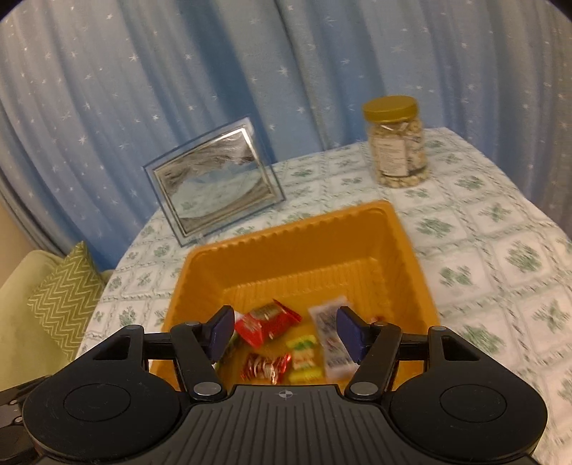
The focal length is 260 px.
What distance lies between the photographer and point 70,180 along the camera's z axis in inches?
30.88

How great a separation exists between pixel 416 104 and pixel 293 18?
0.351m

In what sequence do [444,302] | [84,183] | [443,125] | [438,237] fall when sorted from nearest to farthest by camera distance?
[444,302]
[438,237]
[443,125]
[84,183]

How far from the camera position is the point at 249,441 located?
1.60 inches

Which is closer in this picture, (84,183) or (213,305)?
(213,305)

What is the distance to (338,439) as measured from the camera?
42 mm

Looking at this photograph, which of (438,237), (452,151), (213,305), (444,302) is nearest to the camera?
(444,302)

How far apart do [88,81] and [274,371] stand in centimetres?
89.3

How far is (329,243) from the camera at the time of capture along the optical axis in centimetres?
31.6

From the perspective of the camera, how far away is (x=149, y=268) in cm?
47.9

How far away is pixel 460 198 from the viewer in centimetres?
33.7

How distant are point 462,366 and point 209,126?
73.7cm

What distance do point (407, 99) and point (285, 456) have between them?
45.7 cm

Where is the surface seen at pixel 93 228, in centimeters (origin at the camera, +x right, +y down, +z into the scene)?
(-82.8, -8.2, 93.0)

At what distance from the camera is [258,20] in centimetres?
41.4

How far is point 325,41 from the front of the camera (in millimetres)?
482

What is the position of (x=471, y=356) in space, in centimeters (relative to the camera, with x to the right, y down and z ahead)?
(5.8, 3.4, 6.4)

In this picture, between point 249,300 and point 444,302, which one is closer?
point 444,302

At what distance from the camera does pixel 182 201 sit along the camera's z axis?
45.4 cm

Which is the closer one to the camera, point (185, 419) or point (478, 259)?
point (185, 419)

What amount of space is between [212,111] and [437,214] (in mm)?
591

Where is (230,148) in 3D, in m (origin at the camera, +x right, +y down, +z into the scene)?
(-0.098, -0.173, 0.440)

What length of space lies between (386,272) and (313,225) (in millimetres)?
99
